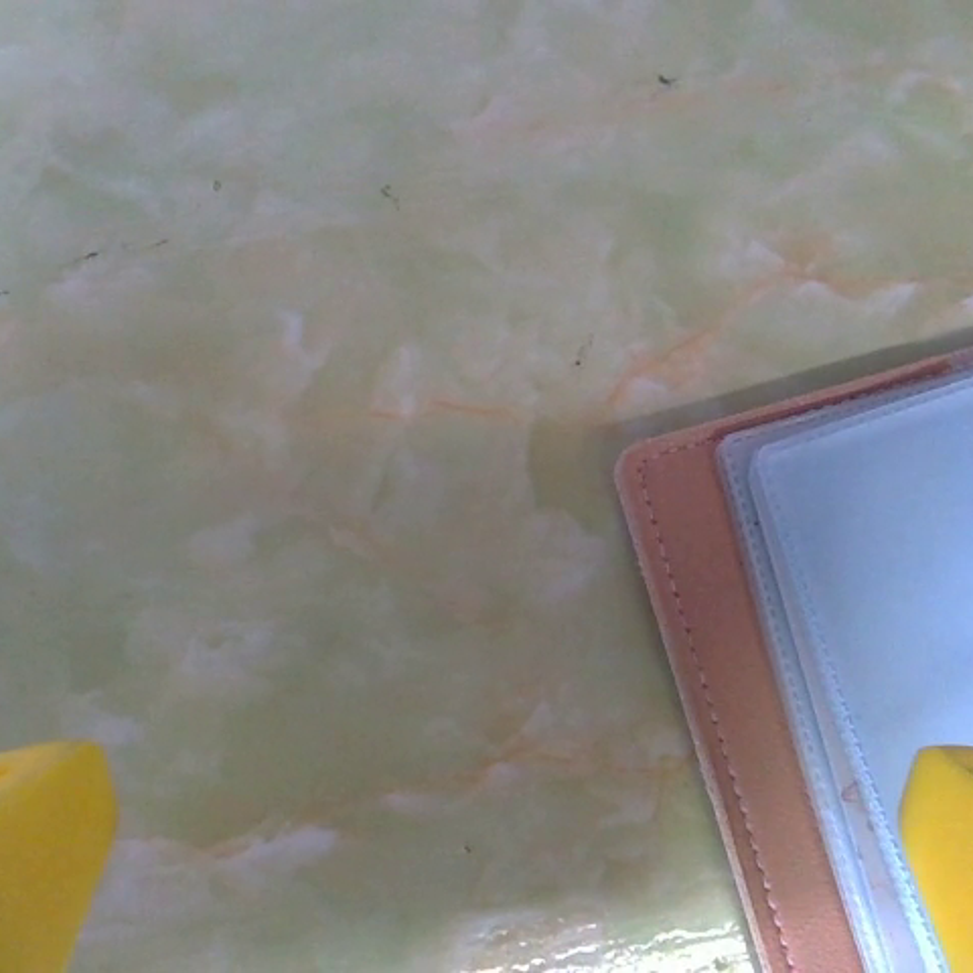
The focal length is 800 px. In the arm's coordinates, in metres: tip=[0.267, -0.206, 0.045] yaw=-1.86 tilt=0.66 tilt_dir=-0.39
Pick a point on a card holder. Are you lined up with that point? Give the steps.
Card holder: at (945, 552)
Where the gripper would land if lowered vertically: (491, 702)
Gap right in the image: about 0.071 m
Gap up in the image: about 0.024 m
Image right, in the arm's axes = (cos(yaw), sin(yaw)) = (cos(-1.86), sin(-1.86)) = (-0.285, -0.958)
Image up, in the arm's axes = (-sin(yaw), cos(yaw)) = (0.958, -0.285)
Move = gap right * image right + gap up * image up = 0.071 * (-0.285, -0.958) + 0.024 * (0.958, -0.285) = (0.003, -0.075) m
Target = tip + move = (0.267, -0.206) + (0.003, -0.075) = (0.270, -0.281) m
Distance to move = sqrt(0.003^2 + (-0.075)^2) = 0.075 m
Lined up (within 0.02 m)? 0.075 >= 0.02, so no
